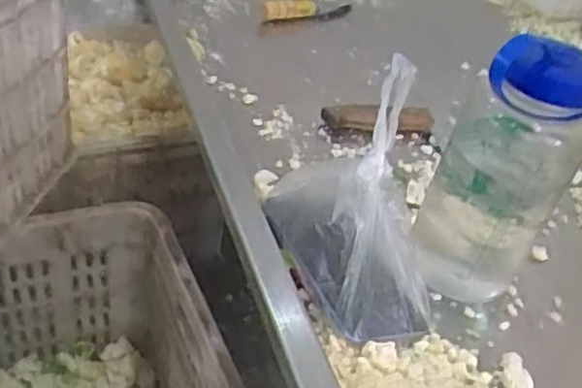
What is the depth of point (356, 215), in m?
0.482
